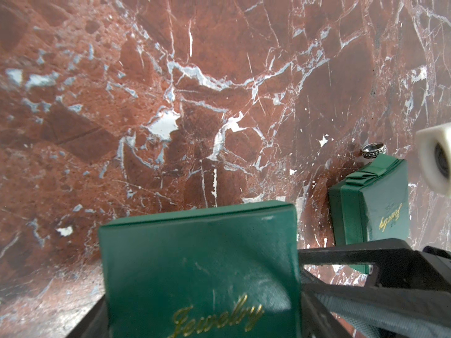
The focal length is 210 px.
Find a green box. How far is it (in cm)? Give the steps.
Location: (206, 266)
Endpoints: (106, 296), (299, 284)
Size in pixels = √((299 - 106)² + (296 - 284)²) = 193 px
Real size ≈ 8.0 cm
Distance from the camera = focal length · real size / size in pixels = 210 · 8.0 / 193 = 8.7 cm
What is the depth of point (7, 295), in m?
0.103
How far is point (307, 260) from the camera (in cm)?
15.2
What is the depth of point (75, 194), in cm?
11.3
